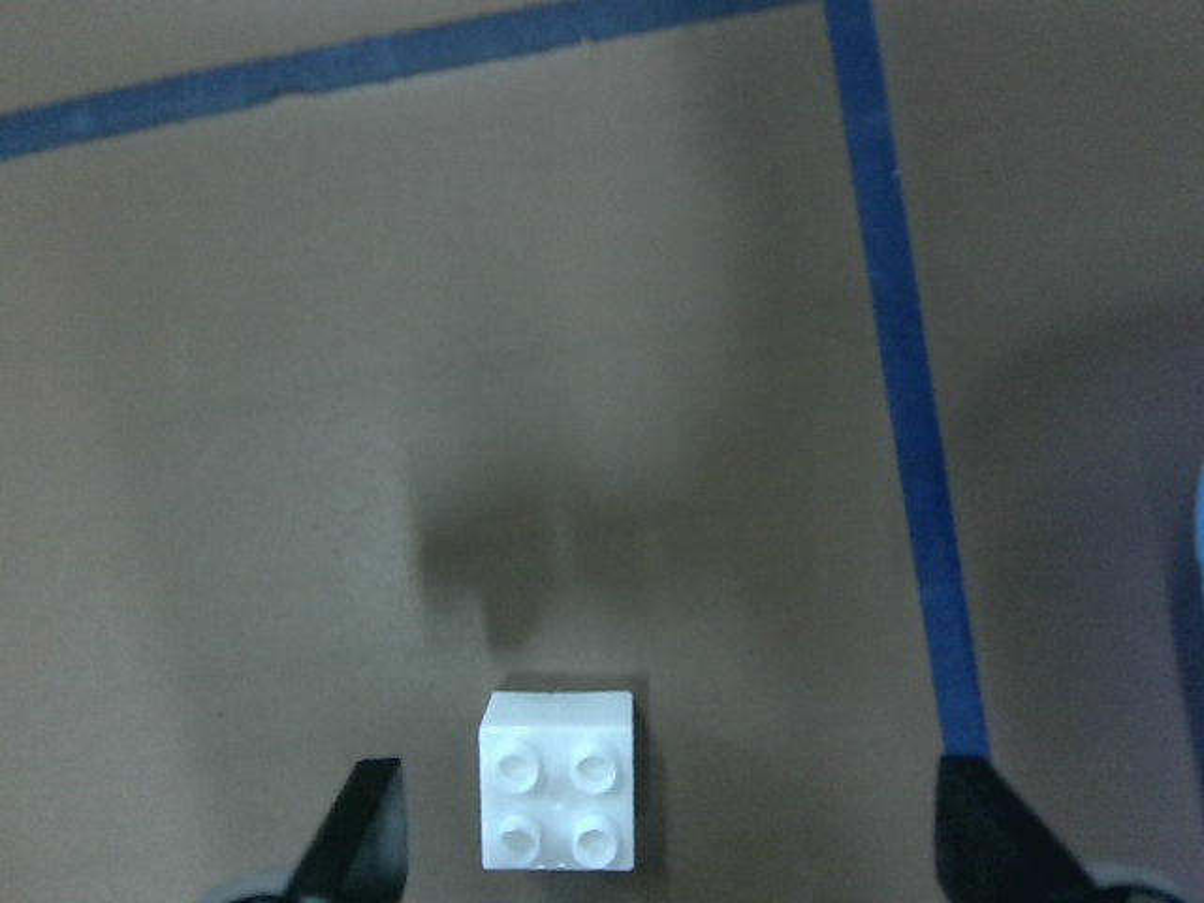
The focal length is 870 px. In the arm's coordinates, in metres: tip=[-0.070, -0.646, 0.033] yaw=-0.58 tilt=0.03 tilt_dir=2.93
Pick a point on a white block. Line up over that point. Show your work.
White block: pixel (557, 751)
Spot straight below the gripper: (667, 700)
Error right in the image ≈ -0.022 m
Error up in the image ≈ -0.003 m
Image right, in the arm's axes = (cos(yaw), sin(yaw)) = (cos(-0.58), sin(-0.58)) = (0.836, -0.548)
Image up, in the arm's axes = (-sin(yaw), cos(yaw)) = (0.548, 0.836)
Move = error right × image right + error up × image up = -0.022 × (0.836, -0.548) + (-0.003) × (0.548, 0.836) = (-0.020, 0.010) m
Goal = tip + move = (-0.070, -0.646) + (-0.020, 0.010) = (-0.090, -0.636) m
Distance to move = √((-0.020)² + 0.010²) = 0.022 m
Lined up to begin with (within 0.02 m)? 0.022 ≥ 0.02, so no
